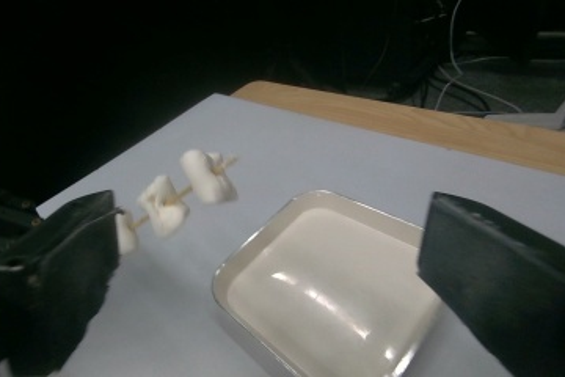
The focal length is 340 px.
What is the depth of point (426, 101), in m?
1.449
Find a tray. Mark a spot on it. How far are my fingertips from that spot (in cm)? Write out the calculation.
Where the fingertips would meet: at (260, 214), depth ≈ 11.2 cm
Tray: at (317, 286), depth ≈ 27.3 cm
Ahead = object depth − fingertip depth = 27.3 − 11.2 = 16.1 cm
Right of the fingertips ≈ 6.0 cm
Down from the fingertips ≈ 7.0 cm
Distance = √(ahead² + right² + down²) = √(16.1² + 6.0² + 7.0²) = 18.6 cm
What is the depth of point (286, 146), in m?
0.432
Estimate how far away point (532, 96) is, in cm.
129.2
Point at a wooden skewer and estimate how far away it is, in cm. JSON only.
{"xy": [170, 200], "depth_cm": 16.6}
